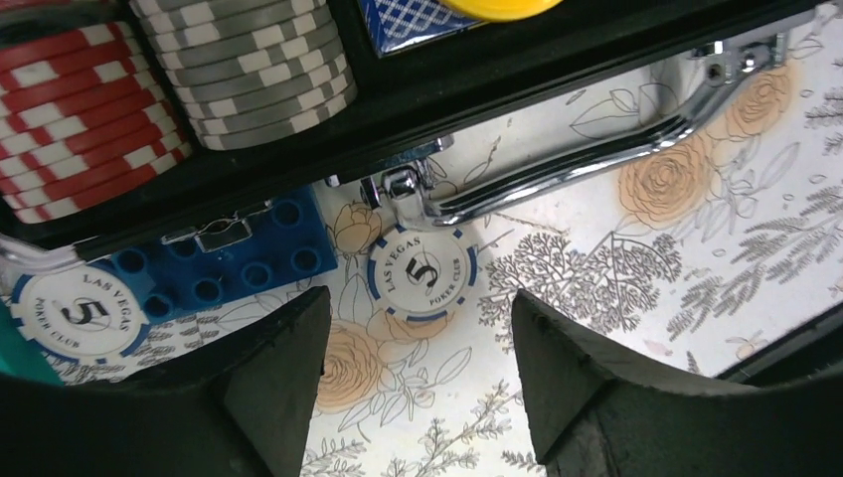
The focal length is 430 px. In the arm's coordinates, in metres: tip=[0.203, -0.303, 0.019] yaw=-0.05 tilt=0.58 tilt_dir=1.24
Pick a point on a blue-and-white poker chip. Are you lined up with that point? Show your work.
Blue-and-white poker chip: at (422, 262)
Going straight down, the gripper lands at: (414, 288)
Offset right in the picture ≈ 0.003 m
Offset up in the picture ≈ 0.010 m
Picture right, in the arm's axes = (cos(yaw), sin(yaw)) = (cos(-0.05), sin(-0.05)) = (0.999, -0.050)
Picture up, in the arm's axes = (-sin(yaw), cos(yaw)) = (0.050, 0.999)
Move = offset right · picture right + offset up · picture up = 0.003 · (0.999, -0.050) + 0.010 · (0.050, 0.999) = (0.003, 0.010) m
Goal = tip + move = (0.203, -0.303) + (0.003, 0.010) = (0.206, -0.293) m
Length of the move = √(0.003² + 0.010²) = 0.010 m
Lined up (within 0.02 m)? 0.010 < 0.02, so yes
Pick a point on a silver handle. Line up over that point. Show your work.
Silver handle: at (748, 55)
Going straight down, the gripper lands at: (414, 288)
Offset right in the picture ≈ 0.087 m
Offset up in the picture ≈ 0.077 m
Picture right, in the arm's axes = (cos(yaw), sin(yaw)) = (cos(-0.05), sin(-0.05)) = (0.999, -0.050)
Picture up, in the arm's axes = (-sin(yaw), cos(yaw)) = (0.050, 0.999)
Move = offset right · picture right + offset up · picture up = 0.087 · (0.999, -0.050) + 0.077 · (0.050, 0.999) = (0.091, 0.073) m
Goal = tip + move = (0.203, -0.303) + (0.091, 0.073) = (0.294, -0.230) m
Length of the move = √(0.091² + 0.073²) = 0.117 m
Lined up before the move (within 0.02 m)? 0.117 ≥ 0.02, so no
